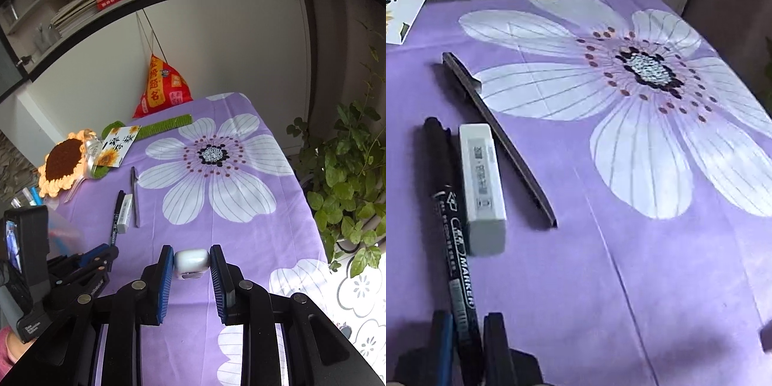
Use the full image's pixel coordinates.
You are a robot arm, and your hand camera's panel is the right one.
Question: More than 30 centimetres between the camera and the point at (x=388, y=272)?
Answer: No

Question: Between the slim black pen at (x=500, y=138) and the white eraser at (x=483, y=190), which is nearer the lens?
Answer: The white eraser

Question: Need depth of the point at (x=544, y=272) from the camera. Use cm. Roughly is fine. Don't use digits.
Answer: Fourteen centimetres

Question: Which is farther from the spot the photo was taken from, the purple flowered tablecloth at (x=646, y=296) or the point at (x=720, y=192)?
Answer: The point at (x=720, y=192)

